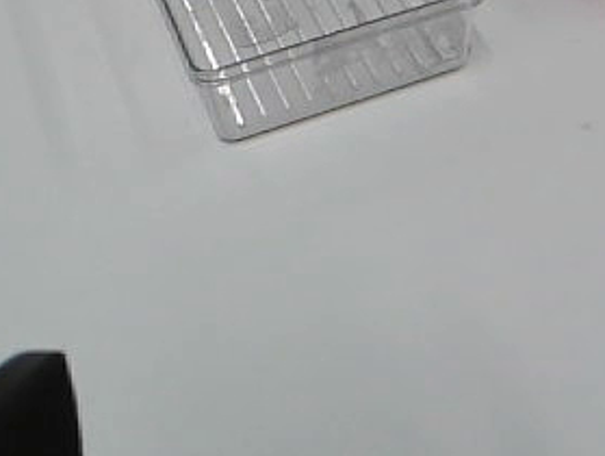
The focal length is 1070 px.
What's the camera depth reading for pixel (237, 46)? 51.2 centimeters
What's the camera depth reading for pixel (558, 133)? 46.3 centimeters
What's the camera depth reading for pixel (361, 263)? 43.2 centimeters
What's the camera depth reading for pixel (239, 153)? 47.3 centimeters
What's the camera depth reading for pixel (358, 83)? 47.8 centimeters
